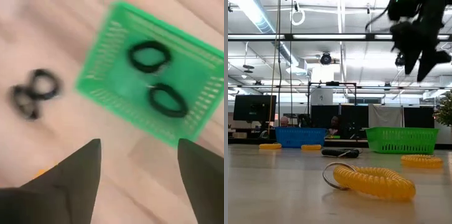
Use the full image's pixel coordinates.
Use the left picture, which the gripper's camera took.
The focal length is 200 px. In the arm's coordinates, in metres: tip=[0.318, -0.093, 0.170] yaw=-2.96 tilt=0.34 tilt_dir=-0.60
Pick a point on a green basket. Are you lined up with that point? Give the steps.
Green basket: pixel (201, 103)
Spot straight below the gripper: (161, 111)
Error right in the picture ≈ 0.051 m
Error up in the picture ≈ 0.014 m
Picture right, in the arm's axes = (cos(yaw), sin(yaw)) = (cos(-2.96), sin(-2.96)) = (-0.984, -0.181)
Picture up, in the arm's axes = (-sin(yaw), cos(yaw)) = (0.181, -0.984)
Move = error right × picture right + error up × picture up = 0.051 × (-0.984, -0.181) + 0.014 × (0.181, -0.984) = (-0.048, -0.023) m
New position = tip + move = (0.318, -0.093) + (-0.048, -0.023) = (0.270, -0.116) m
Length of the move = √((-0.048)² + (-0.023)²) = 0.053 m
Lined up (within 0.02 m)? 0.053 ≥ 0.02, so no
